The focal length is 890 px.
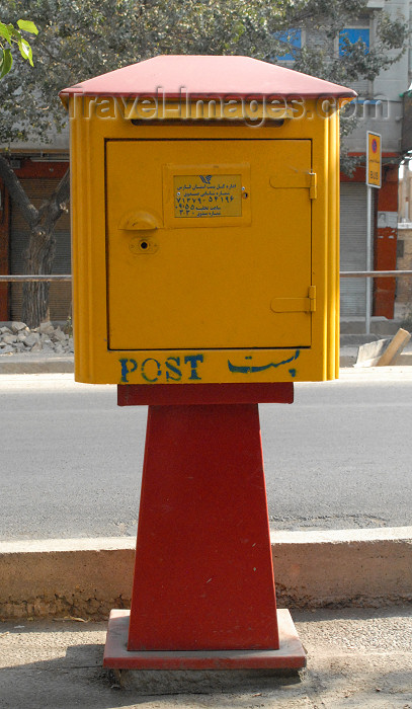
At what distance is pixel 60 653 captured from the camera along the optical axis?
310 centimetres

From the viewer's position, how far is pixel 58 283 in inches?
496

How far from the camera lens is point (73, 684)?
284 centimetres

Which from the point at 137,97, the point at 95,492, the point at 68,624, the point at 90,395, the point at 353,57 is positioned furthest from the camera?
the point at 353,57

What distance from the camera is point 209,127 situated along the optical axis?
8.44ft

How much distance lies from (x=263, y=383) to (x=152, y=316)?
409 mm

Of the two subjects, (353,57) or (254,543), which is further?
(353,57)

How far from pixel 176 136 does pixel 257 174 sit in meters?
0.26

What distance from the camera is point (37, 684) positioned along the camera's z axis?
2.84 metres

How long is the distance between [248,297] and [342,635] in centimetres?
141

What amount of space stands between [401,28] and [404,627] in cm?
1650

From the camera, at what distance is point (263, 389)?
274 centimetres

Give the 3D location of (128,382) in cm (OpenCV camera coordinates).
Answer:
(-23, 8, 263)

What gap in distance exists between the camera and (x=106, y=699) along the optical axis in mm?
2729

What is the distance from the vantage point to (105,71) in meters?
13.1

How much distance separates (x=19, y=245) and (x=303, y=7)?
7.95 m

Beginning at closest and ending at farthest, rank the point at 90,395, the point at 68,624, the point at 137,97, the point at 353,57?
the point at 137,97
the point at 68,624
the point at 90,395
the point at 353,57

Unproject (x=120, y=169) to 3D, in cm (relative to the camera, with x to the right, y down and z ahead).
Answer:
(-25, -54, 257)

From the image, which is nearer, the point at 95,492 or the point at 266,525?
the point at 266,525

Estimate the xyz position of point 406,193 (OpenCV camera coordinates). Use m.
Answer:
(10.29, -8.24, 45.47)

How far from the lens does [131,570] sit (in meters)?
3.44

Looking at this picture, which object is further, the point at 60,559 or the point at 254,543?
the point at 60,559

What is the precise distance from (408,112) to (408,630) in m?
17.2
